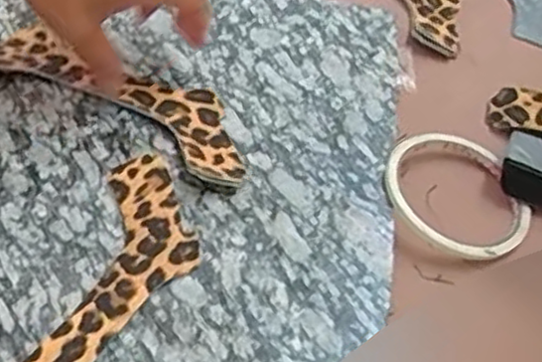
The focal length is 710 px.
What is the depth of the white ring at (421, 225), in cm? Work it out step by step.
Endpoints: (393, 209), (531, 209)
Actual span: about 8.3 cm
Span in the image = 531 - 393 = 138 px
Depth = focal length * actual span / span in the image = 710 * 8.3 / 138 = 42.7 cm
